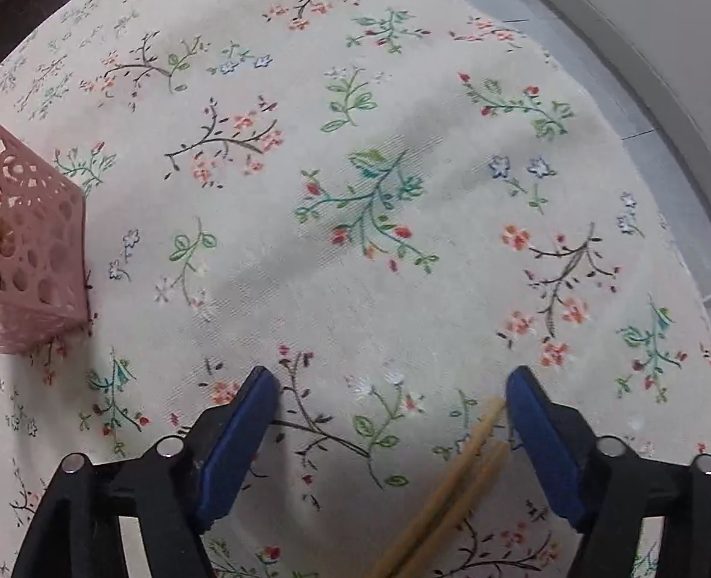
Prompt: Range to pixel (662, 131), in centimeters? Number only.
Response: 44.0

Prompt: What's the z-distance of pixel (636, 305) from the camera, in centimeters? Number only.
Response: 11.8

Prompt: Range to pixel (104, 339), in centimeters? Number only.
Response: 12.9

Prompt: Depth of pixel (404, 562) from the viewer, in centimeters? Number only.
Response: 10.3

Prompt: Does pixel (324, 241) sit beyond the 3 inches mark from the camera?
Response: Yes

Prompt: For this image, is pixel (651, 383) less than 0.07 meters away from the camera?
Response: No

